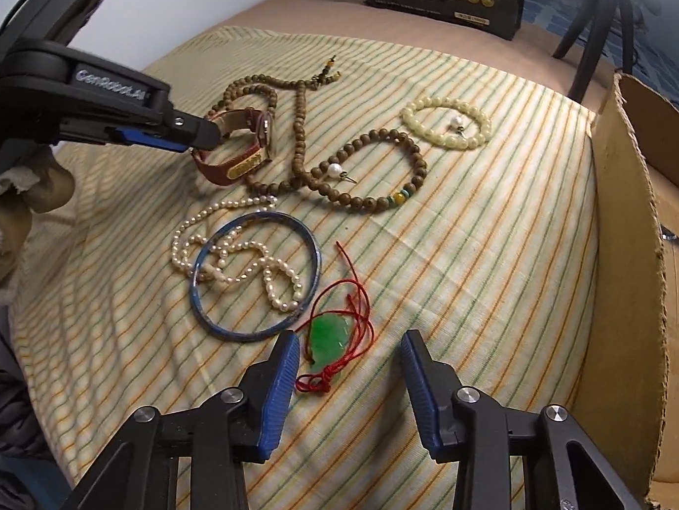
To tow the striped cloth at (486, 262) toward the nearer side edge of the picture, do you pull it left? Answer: no
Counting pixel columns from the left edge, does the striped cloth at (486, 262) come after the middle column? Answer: yes
